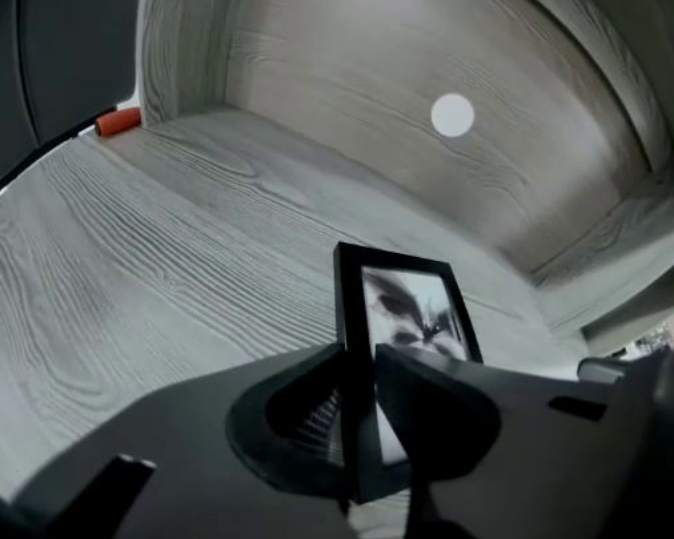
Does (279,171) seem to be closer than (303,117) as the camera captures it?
Yes

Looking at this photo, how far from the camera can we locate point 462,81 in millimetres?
134

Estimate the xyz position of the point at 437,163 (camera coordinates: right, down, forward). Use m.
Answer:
(0.126, -0.133, 0.213)

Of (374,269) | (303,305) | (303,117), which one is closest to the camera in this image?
(303,305)

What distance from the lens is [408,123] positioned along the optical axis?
19.0 centimetres

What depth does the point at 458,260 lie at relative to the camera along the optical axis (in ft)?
0.681

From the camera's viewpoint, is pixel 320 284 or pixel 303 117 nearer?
pixel 320 284

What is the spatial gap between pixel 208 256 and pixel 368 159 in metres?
0.223

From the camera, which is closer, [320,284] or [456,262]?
[320,284]

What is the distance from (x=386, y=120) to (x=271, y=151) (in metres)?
0.141

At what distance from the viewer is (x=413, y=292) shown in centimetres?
14.6

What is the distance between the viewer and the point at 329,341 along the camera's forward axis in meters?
0.116

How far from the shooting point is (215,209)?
0.445 ft

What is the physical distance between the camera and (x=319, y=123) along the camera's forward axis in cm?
22.2

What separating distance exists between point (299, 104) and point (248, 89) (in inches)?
3.31

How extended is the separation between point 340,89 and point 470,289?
27.4cm

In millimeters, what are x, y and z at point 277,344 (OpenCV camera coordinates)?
(-32, 41, 107)

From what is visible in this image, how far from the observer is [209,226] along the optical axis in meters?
0.128

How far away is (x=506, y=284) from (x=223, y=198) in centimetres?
34.0

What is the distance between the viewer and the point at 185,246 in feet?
0.376

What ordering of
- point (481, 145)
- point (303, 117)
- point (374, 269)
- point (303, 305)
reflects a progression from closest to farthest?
1. point (303, 305)
2. point (374, 269)
3. point (481, 145)
4. point (303, 117)

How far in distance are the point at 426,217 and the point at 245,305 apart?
22.1 centimetres

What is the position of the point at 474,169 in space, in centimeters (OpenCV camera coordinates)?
(17.4, -12.4, 20.1)
